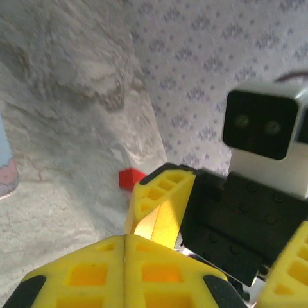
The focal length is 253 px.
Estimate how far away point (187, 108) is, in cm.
71.1
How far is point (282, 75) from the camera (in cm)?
59.0
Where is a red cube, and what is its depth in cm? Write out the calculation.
Pixel: (130, 177)
Endpoints: (120, 186), (136, 169)
Apparent size = sqrt((136 - 120)**2 + (186 - 169)**2) = 23 px
Physical size ~ 4.2 cm
Distance = focal length * physical size / apparent size = 253 * 4.2 / 23 = 46.2 cm
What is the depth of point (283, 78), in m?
0.590
